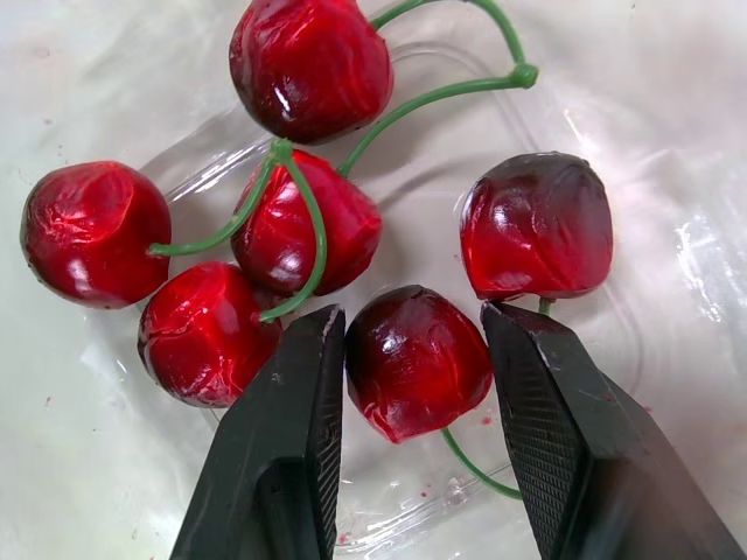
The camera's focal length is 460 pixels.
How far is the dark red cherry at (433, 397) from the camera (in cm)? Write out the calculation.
True size ≈ 2.8 cm
Opposite edges: (362, 413), (491, 386)
Size in the image = √((491 − 362)² + (413 − 386)²) = 132 px
Distance = focal length × true size / size in the image = 460 × 2.8 / 132 = 9.8 cm
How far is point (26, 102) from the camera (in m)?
0.12
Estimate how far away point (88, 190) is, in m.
0.10
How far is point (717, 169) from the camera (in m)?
0.10
